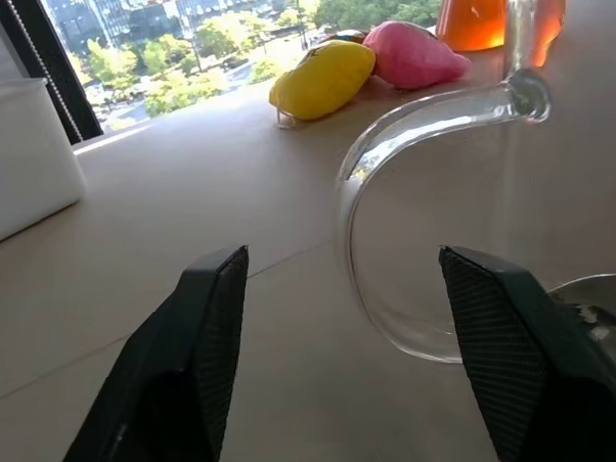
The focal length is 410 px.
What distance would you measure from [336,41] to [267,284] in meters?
0.254

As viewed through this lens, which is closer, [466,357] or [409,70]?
[466,357]

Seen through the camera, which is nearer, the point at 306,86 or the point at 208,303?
the point at 208,303

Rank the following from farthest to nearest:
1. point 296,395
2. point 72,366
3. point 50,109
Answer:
point 50,109 → point 72,366 → point 296,395

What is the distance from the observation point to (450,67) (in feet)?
1.194

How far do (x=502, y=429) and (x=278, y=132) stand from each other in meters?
0.306

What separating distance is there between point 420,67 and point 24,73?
0.506 metres

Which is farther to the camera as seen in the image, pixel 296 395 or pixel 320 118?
pixel 320 118

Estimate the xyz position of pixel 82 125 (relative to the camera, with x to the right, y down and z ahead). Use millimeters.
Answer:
(-315, -148, 555)

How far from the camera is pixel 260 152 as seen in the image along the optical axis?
316mm

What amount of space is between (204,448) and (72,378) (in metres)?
0.113

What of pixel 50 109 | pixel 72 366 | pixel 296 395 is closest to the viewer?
pixel 296 395

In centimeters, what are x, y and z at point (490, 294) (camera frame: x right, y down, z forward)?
(3.5, 1.2, 7.6)

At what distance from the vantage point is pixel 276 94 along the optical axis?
36.4cm

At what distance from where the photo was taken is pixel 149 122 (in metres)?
0.479

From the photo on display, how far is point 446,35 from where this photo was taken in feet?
1.507

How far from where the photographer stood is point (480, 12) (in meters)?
0.427

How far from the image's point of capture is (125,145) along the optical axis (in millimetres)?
420

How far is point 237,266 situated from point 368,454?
5.8cm

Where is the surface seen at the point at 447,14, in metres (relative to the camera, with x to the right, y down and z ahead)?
(0.156, -0.243, 0.451)

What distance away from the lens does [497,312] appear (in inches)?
2.87

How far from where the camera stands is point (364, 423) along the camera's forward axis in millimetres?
105

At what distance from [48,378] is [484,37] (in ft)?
1.599
